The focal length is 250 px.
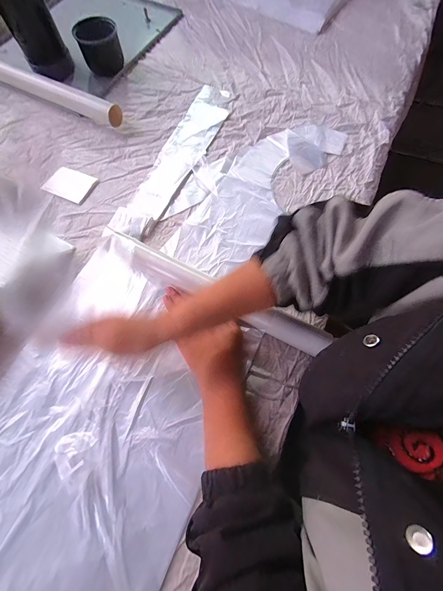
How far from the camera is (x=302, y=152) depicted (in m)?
0.491

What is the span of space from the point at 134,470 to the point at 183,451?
0.212 feet

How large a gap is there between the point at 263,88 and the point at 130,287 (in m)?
0.521

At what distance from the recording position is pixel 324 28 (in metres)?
0.617

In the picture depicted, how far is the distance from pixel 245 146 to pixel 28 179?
1.367 ft

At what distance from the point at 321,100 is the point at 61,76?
0.584m

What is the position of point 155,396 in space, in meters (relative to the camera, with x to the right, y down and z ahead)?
(-0.091, 0.138, 0.348)

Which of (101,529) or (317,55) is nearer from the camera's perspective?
(101,529)

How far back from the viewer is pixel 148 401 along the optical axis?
1.139ft

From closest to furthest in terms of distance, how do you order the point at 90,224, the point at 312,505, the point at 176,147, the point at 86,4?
the point at 312,505 < the point at 90,224 < the point at 176,147 < the point at 86,4

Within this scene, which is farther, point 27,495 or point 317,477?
point 27,495

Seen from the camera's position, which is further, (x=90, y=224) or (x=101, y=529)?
(x=90, y=224)

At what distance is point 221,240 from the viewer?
1.425ft

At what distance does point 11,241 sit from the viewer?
1.289 feet

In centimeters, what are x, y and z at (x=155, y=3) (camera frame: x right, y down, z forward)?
(-17.5, -77.0, 67.0)

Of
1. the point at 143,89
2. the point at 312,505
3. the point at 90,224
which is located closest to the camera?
the point at 312,505

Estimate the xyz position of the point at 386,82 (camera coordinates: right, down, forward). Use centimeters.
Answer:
(36.4, -47.0, 56.0)

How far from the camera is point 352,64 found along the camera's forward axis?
22.86 inches

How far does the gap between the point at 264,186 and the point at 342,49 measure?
1.453 ft

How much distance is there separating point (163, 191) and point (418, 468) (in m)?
0.496

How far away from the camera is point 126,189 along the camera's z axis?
475 mm

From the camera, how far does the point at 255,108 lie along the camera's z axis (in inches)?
21.29

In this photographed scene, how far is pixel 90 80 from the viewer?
56.6 centimetres
